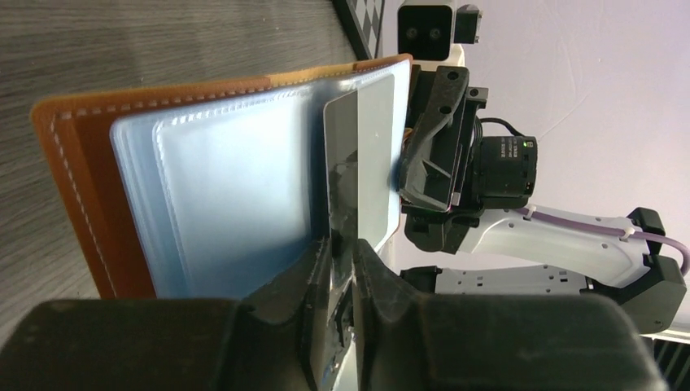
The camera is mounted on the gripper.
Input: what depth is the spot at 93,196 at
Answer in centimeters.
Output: Maybe 7.1 centimetres.
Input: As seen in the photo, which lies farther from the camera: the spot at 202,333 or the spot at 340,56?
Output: The spot at 340,56 is deeper.
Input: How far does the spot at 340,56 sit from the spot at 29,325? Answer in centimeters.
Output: About 46.7 centimetres, straight-line.
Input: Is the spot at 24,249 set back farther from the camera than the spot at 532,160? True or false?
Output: False
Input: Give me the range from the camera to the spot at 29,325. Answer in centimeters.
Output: It's roughly 3.3 centimetres from the lens.
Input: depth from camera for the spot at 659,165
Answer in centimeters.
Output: Approximately 65.8 centimetres.
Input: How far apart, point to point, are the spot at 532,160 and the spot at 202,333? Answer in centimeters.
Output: Just about 32.5 centimetres.
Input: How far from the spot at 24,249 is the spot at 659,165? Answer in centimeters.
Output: approx 89.4 centimetres
